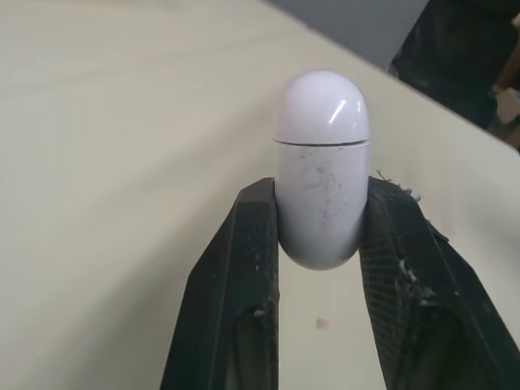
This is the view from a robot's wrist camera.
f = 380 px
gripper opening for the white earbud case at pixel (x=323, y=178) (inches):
0.8
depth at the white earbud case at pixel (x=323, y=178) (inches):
3.0
